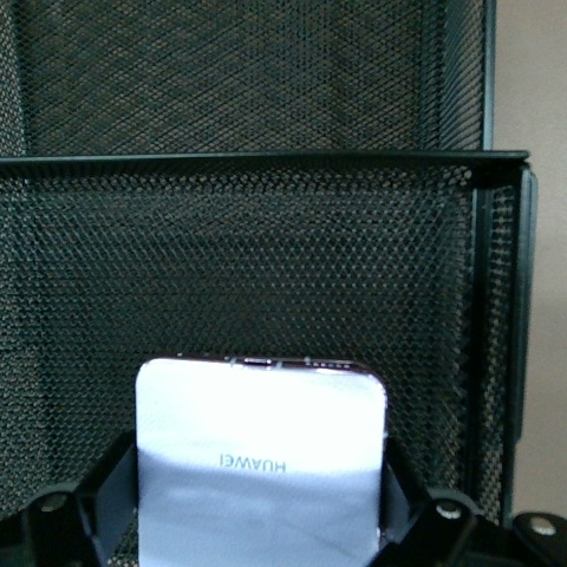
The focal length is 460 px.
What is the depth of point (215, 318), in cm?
28.5
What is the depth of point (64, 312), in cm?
29.1
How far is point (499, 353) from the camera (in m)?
0.136
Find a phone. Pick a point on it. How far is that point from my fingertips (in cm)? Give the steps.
Where the fingertips would meet: pixel (263, 451), depth ≈ 16.4 cm
Phone: pixel (260, 449), depth ≈ 13.6 cm
Ahead = object depth - fingertip depth = 13.6 - 16.4 = -2.8 cm
Right of the fingertips ≈ 0.1 cm
Down from the fingertips ≈ -1.1 cm
Total distance = √(ahead² + right² + down²) = √((-2.8)² + 0.1² + (-1.1)²) = 3.0 cm
